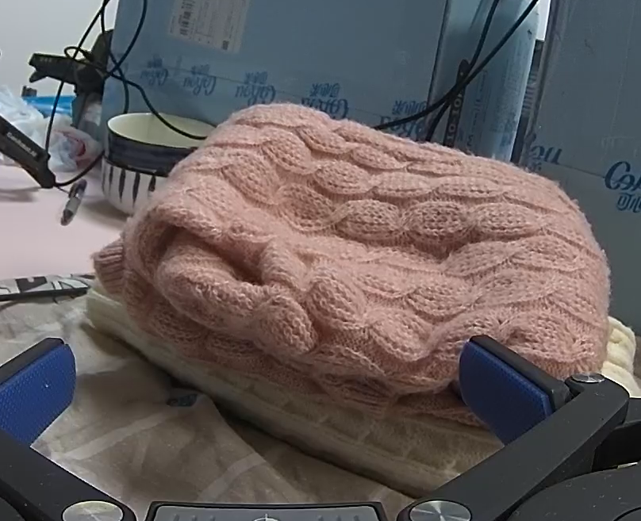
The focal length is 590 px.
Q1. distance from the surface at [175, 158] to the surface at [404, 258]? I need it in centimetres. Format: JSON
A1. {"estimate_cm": 30}

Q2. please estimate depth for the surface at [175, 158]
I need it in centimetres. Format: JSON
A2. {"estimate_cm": 49}

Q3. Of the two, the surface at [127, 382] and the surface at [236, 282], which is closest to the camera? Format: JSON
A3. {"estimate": "surface at [236, 282]"}

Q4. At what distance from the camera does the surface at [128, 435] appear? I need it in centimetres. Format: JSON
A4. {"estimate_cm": 22}

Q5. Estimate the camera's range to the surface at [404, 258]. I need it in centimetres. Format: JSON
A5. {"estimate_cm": 24}

